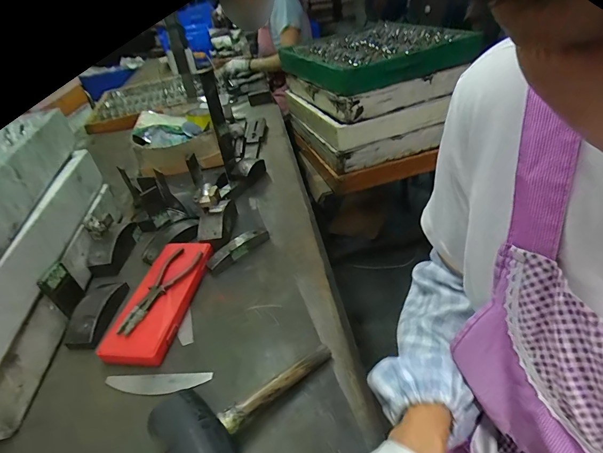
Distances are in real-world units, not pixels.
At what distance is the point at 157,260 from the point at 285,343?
304 millimetres

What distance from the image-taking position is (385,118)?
120.7 cm

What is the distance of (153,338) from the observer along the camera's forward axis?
1.754ft

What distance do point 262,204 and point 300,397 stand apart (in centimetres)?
50.3

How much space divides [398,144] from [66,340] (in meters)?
1.117

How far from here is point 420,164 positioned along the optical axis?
1.337m

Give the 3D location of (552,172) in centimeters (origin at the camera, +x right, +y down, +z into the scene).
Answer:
(14.7, -3.2, 20.7)

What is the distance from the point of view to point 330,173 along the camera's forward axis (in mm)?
1321

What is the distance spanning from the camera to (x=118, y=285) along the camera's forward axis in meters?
0.640

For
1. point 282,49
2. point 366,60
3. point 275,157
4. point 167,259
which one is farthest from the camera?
point 282,49

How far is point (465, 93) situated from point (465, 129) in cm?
2.5

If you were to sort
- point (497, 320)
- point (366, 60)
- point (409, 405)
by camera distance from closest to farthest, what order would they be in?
1. point (497, 320)
2. point (409, 405)
3. point (366, 60)

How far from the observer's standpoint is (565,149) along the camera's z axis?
200 mm

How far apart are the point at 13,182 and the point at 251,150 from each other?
0.645 metres

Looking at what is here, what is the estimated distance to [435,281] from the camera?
39.7 cm

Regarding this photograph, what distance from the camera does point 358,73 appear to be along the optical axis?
119.1 cm

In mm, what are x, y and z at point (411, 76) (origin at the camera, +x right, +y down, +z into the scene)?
(371, -506, 1189)

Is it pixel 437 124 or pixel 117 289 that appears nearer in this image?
pixel 117 289

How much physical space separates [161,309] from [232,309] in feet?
0.376

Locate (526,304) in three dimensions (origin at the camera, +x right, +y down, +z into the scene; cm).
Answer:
(14.5, 5.0, 22.8)

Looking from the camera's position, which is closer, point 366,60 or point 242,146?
point 242,146

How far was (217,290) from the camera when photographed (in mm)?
634

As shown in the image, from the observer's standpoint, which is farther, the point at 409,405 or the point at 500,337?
the point at 409,405
